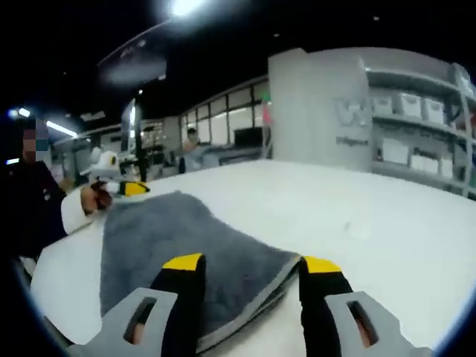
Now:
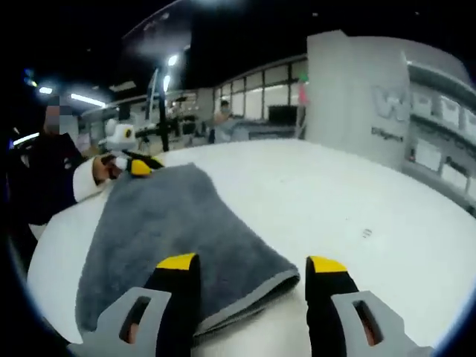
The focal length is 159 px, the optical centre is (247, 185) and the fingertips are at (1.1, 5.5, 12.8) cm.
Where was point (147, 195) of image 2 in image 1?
[147, 219]
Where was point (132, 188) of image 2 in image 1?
[128, 215]
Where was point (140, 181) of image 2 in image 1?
[133, 209]
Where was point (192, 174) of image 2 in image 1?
[184, 200]
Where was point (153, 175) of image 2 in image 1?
[146, 204]
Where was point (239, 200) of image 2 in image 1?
[232, 218]
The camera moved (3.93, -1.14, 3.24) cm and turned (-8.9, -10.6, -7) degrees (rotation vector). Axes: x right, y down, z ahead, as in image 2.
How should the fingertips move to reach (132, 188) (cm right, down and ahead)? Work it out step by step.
In image 1: (128, 215)
Lens distortion: significant, but it mostly cancels in the depth
Without the rotation = (128, 215) rotated by (8.9, 10.6, 7) degrees = (169, 177)
Disparity in x = 169 - 132 = 37 px
Pixels from centre = 169 - 247 = -78 px
Depth = (focal length * move right - pixels from centre * move ahead) / disparity = (159 * 3.93 - (-78) * 3.24) / 37 = (624.87 - (-252.72)) / 37 = 877.59 / 37 = 23.7 cm
Right of the camera: about -21.3 cm
Down from the camera: about 0.5 cm
From the fingertips = (right, down, depth) - fingertips = (-21.3, 0.5, 23.7) - (1.1, 5.5, 12.8) = (-22.4, -5.0, 10.9) cm
Is that point where the fingertips would close? no
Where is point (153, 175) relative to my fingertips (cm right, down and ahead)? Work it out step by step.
In image 1: (146, 204)
Lens distortion: significant, but it mostly cancels in the depth
Without the rotation = (146, 204) rotated by (8.9, 10.6, 7) degrees = (183, 169)
Disparity in x = 183 - 153 = 30 px
Pixels from centre = 183 - 247 = -64 px
Depth = (focal length * move right - pixels from centre * move ahead) / disparity = (159 * 3.93 - (-64) * 3.24) / 30 = (624.87 - (-207.36)) / 30 = 832.23 / 30 = 27.7 cm
Right of the camera: about -18.9 cm
Down from the camera: about -1.9 cm
From the fingertips = (right, down, depth) - fingertips = (-18.9, -1.9, 27.7) - (1.1, 5.5, 12.8) = (-20.0, -7.4, 14.9) cm
Is that point where the fingertips would close? no
